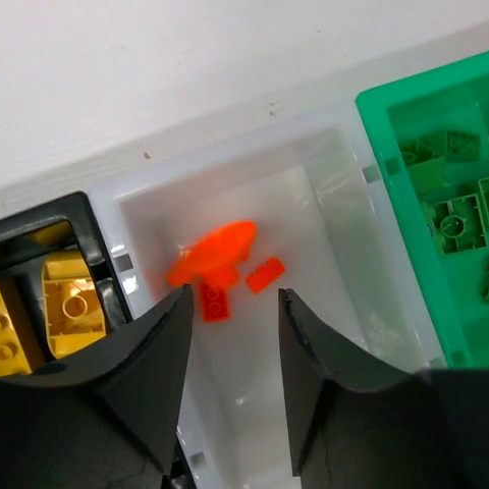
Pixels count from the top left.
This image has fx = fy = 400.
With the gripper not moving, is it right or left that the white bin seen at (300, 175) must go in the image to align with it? left
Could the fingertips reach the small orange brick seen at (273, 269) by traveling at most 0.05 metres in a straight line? no
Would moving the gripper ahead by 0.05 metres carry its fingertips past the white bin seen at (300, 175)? no
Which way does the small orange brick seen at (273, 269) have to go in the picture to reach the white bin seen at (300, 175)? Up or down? up
